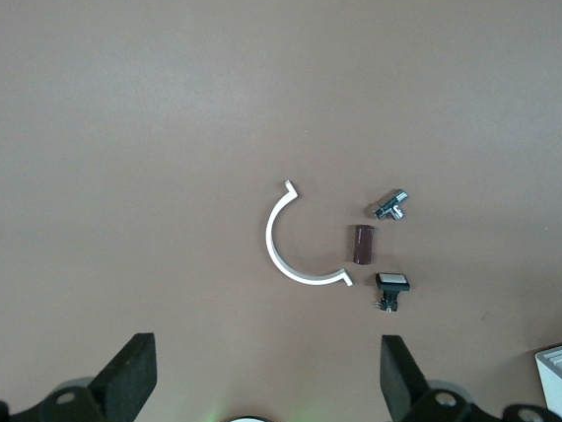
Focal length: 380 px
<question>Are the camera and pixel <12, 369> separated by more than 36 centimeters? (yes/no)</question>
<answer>Yes</answer>
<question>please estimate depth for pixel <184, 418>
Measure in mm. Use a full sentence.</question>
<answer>The distance from the camera to pixel <184, 418> is 712 millimeters.</answer>
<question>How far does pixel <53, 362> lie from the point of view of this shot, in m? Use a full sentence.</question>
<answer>From the lens, pixel <53, 362> is about 0.705 meters away.</answer>
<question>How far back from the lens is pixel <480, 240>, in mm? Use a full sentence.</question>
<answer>Pixel <480, 240> lies at roughly 622 millimeters from the camera.</answer>
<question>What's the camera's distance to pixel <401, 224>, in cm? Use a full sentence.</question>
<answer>The camera is separated from pixel <401, 224> by 62.5 centimeters.</answer>
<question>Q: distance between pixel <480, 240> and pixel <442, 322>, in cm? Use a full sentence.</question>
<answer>The vector from pixel <480, 240> to pixel <442, 322> has a length of 15.7 centimeters.</answer>
